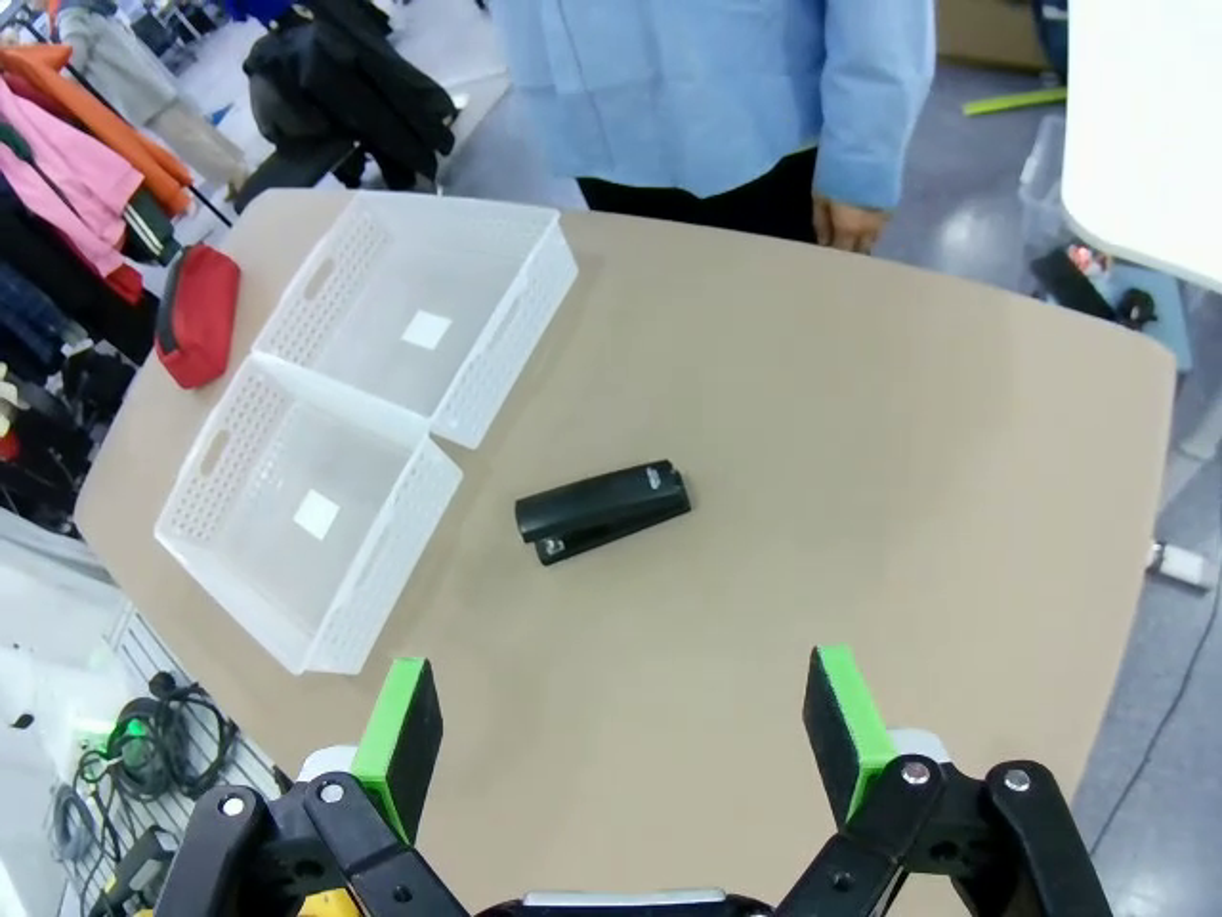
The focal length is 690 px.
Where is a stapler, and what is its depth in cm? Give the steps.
Position in the image: (600, 512)
Edges: (522, 536), (683, 482)
Size in pixels = √((683 - 522)² + (536 - 482)²) = 170 px
Physical size ≈ 11.5 cm
Depth = focal length · physical size / size in pixels = 690 · 11.5 / 170 = 46.7 cm
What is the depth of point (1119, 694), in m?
0.999
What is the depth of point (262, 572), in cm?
61.6
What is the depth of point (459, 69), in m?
2.665
